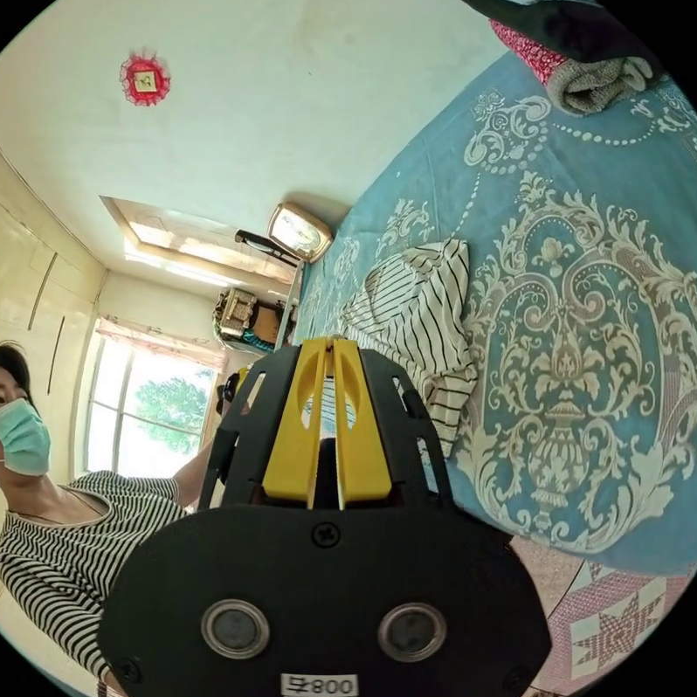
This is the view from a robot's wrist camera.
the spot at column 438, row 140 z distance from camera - 539 mm
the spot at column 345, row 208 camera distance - 1159 mm
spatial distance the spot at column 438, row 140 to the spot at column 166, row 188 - 1532 mm
